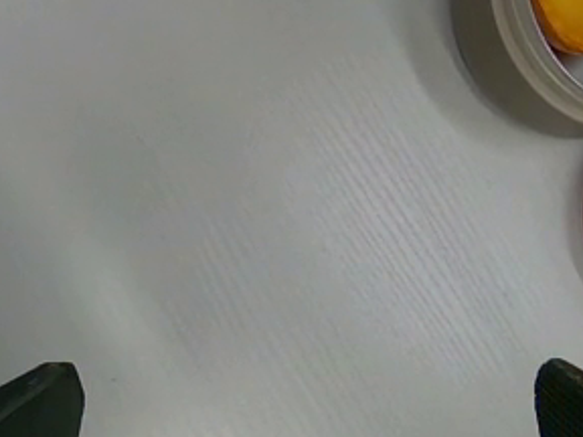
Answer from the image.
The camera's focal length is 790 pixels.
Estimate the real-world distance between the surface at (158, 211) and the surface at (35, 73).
Best guess: 6.9 cm.
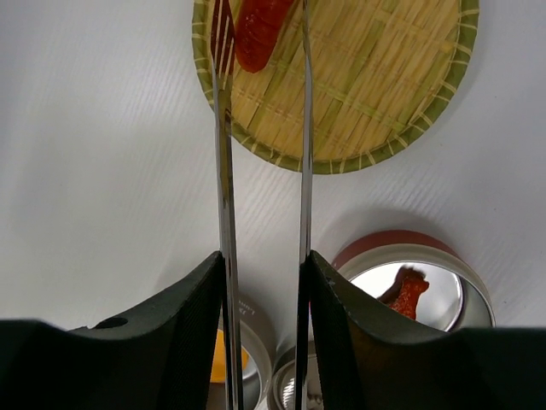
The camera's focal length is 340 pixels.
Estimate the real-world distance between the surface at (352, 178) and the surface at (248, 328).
Best guess: 14.1 cm.
